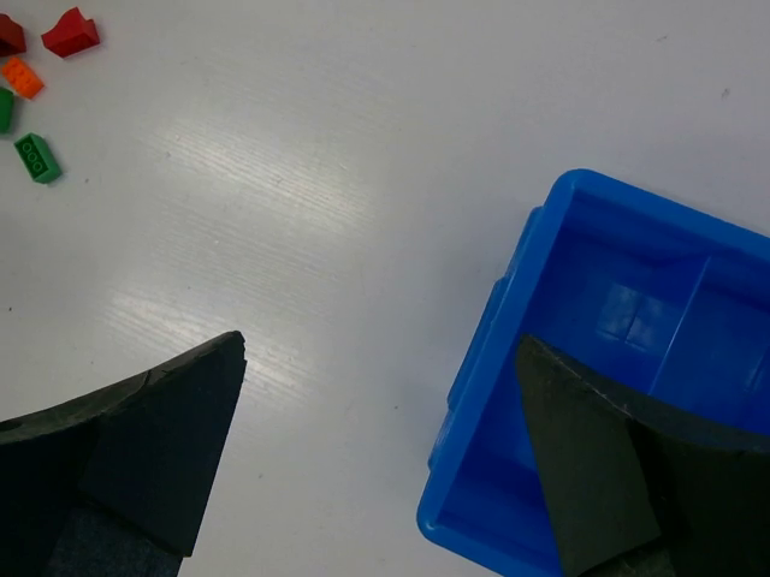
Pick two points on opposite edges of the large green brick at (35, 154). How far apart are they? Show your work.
True span ≈ 3.6 cm
Endpoints: (26, 136), (50, 181)
Span in pixels = √((50 - 26)² + (181 - 136)²) = 51 px
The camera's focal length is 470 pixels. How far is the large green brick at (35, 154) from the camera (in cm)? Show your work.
Depth = focal length · true span / span in pixels = 470 · 3.6 / 51 = 33.2 cm
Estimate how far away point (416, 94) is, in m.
0.319
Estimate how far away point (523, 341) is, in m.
0.141
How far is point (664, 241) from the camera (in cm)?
24.8
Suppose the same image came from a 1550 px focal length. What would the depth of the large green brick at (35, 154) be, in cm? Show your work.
Depth = focal length · true span / span in pixels = 1550 · 3.6 / 51 = 109.4 cm
